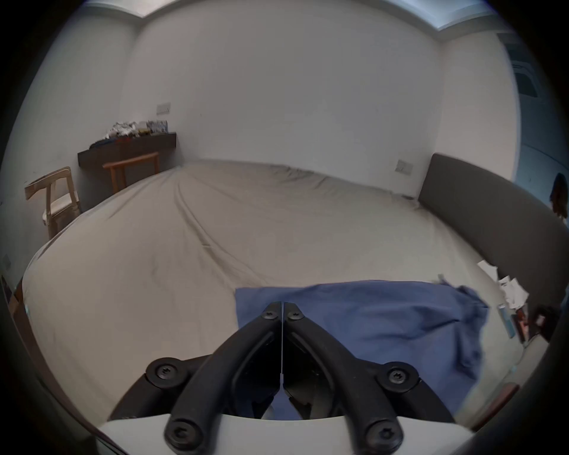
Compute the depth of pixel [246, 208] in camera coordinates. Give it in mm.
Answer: roughly 563mm
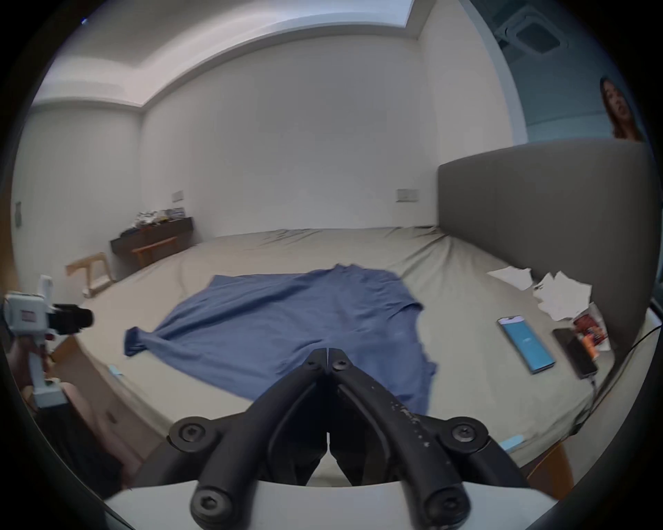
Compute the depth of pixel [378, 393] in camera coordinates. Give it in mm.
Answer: roughly 64mm
